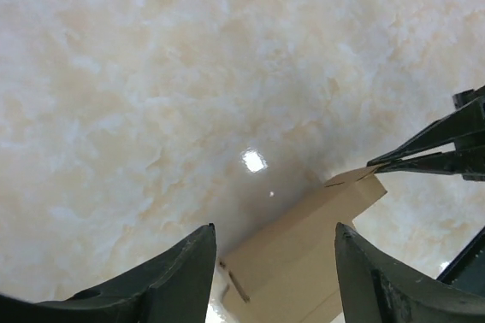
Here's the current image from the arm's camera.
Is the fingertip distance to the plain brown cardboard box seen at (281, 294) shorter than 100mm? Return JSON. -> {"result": false}
